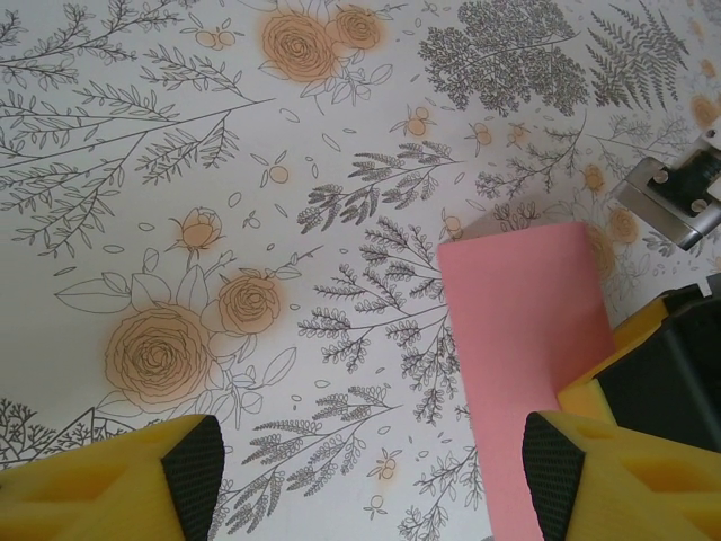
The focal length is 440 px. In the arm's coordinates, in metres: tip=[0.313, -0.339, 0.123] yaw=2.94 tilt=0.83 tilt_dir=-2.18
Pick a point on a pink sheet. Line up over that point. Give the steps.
Pink sheet: pixel (530, 320)
Spot straight below the gripper: (273, 419)
Gap right in the picture ≈ 0.130 m
Gap up in the picture ≈ 0.046 m
Picture right, in the arm's axes = (cos(yaw), sin(yaw)) = (cos(2.94), sin(2.94)) = (-0.980, 0.200)
Picture up, in the arm's axes = (-sin(yaw), cos(yaw)) = (-0.200, -0.980)
Move = gap right · picture right + gap up · picture up = 0.130 · (-0.980, 0.200) + 0.046 · (-0.200, -0.980) = (-0.137, -0.019) m
Goal = tip + move = (0.313, -0.339) + (-0.137, -0.019) = (0.176, -0.358) m
Length of the move = √((-0.137)² + (-0.019)²) = 0.138 m
Lined up before moving (within 0.02 m)? 0.138 ≥ 0.02, so no
